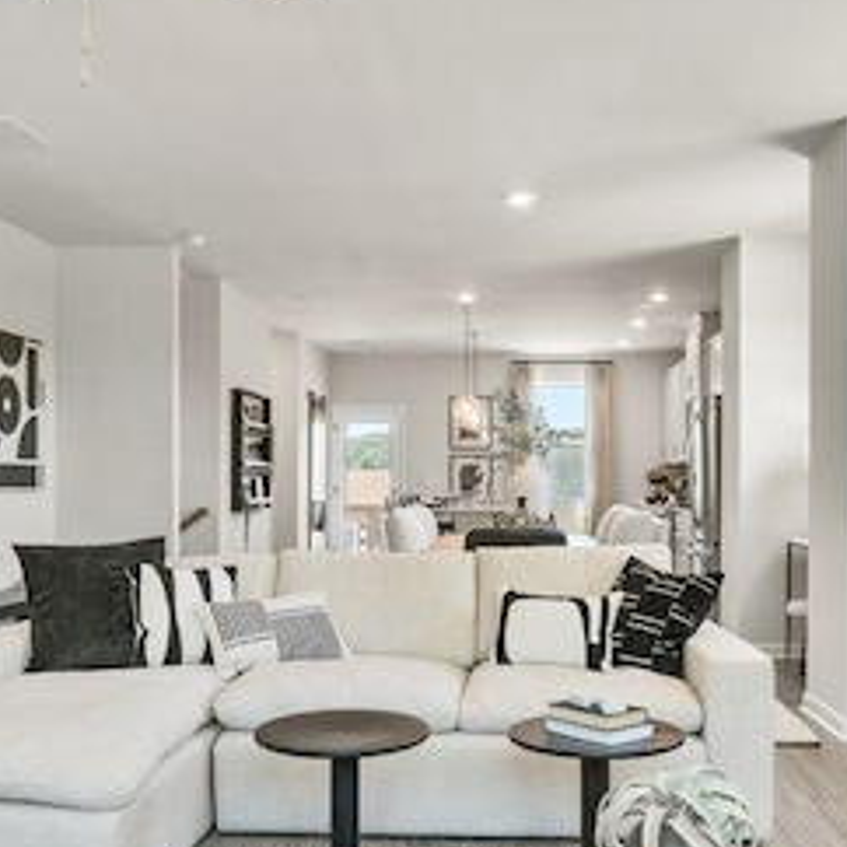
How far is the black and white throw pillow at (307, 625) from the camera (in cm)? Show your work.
Edges: (269, 603), (343, 657)
Actual size: about 33.4 cm
Size in pixels = sqrt((343 - 269)^2 + (657 - 603)^2) = 92 px
Focal length: about 1120 px
Depth = focal length * actual size / size in pixels = 1120 * 33.4 / 92 = 406.6 cm
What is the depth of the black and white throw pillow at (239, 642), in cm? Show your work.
Edges: (220, 600), (238, 675)
Actual size: about 27.1 cm
Size in pixels = sqrt((238 - 220)^2 + (675 - 600)^2) = 77 px
Depth = focal length * actual size / size in pixels = 1120 * 27.1 / 77 = 394.2 cm
